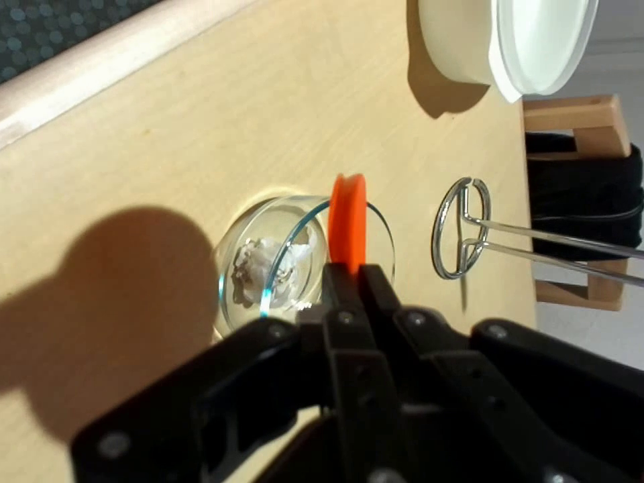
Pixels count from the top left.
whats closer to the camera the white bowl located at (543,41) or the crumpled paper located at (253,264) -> the crumpled paper
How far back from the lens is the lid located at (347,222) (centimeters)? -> 17 cm
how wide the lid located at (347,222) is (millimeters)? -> 13 mm
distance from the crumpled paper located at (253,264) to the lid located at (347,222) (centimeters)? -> 23 cm
